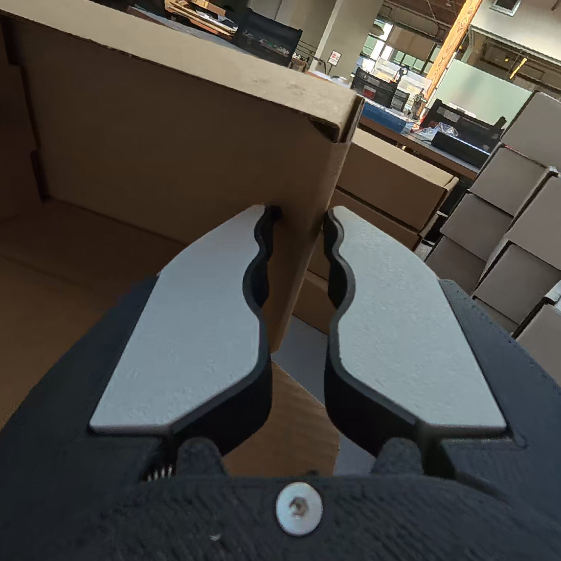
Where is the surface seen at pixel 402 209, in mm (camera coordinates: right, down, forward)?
(105, -64, 324)

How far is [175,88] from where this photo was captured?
140 millimetres

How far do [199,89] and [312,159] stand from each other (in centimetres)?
5.8

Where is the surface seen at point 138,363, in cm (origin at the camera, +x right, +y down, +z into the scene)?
(-2.6, 1.4, 7.7)

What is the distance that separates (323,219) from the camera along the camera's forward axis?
4.96 inches

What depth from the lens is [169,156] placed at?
16.5cm

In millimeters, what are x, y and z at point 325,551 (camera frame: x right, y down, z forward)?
(6, 31, 50)

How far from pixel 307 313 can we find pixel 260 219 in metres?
0.276

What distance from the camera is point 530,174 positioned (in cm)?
35.5

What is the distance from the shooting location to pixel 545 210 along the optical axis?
255 mm

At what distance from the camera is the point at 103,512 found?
2.15 inches

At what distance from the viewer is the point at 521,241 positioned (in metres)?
0.270

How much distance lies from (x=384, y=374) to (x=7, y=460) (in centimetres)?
6.1

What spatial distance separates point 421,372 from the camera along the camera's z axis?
2.88 inches

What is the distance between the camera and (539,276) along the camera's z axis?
28.0cm
